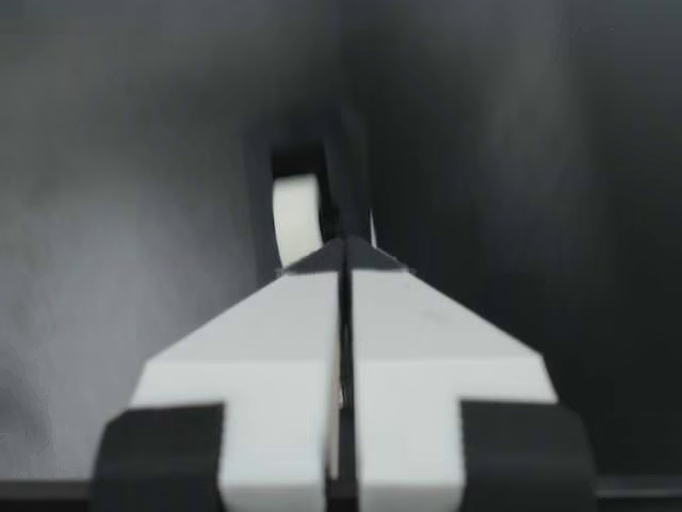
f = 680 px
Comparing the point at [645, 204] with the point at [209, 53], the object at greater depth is the point at [209, 53].
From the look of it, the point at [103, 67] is 420 mm from the camera.
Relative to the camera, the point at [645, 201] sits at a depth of 346 mm.
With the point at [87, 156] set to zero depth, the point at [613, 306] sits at -70 mm.
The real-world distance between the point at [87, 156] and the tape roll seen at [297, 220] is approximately 166 mm.
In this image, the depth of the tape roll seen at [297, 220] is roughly 307 mm.
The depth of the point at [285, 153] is 326 mm.
